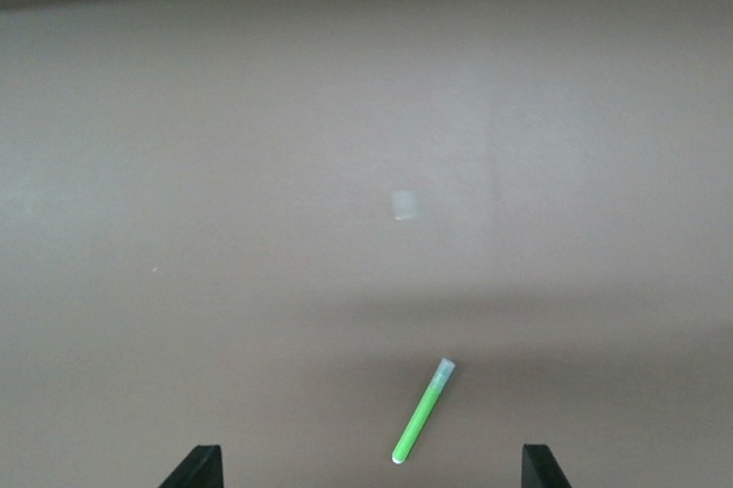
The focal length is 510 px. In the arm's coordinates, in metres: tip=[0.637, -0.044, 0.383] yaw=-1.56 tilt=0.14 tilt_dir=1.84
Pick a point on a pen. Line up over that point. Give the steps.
Pen: at (423, 410)
Going straight down, the gripper lands at: (443, 277)
Gap right in the picture ≈ -0.023 m
Gap up in the picture ≈ -0.148 m
Picture right, in the arm's axes = (cos(yaw), sin(yaw)) = (cos(-1.56), sin(-1.56)) = (0.011, -1.000)
Picture up, in the arm's axes = (-sin(yaw), cos(yaw)) = (1.000, 0.011)
Move = gap right * picture right + gap up * picture up = -0.023 * (0.011, -1.000) + (-0.148) * (1.000, 0.011) = (-0.148, 0.021) m
Target = tip + move = (0.637, -0.044) + (-0.148, 0.021) = (0.489, -0.023) m
Distance to move = sqrt((-0.148)^2 + 0.021^2) = 0.149 m
Lined up already (within 0.02 m)? 0.149 >= 0.02, so no
